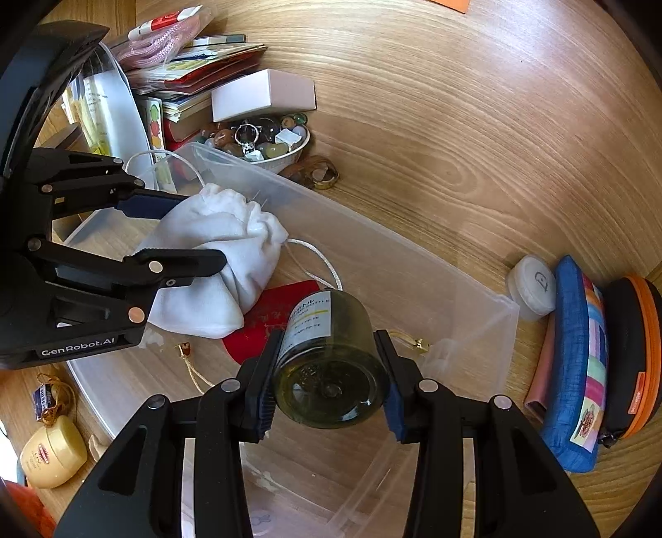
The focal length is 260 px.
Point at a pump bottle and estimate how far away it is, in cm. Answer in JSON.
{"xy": [331, 352], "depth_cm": 8.1}
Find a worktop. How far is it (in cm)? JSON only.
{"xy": [455, 145], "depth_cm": 18.4}
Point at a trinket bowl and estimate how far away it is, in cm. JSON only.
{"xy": [265, 145], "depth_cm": 19.7}
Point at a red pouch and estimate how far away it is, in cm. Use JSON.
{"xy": [269, 318], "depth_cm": 16.1}
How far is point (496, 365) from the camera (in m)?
0.097
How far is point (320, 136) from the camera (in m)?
0.241
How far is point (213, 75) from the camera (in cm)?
15.9
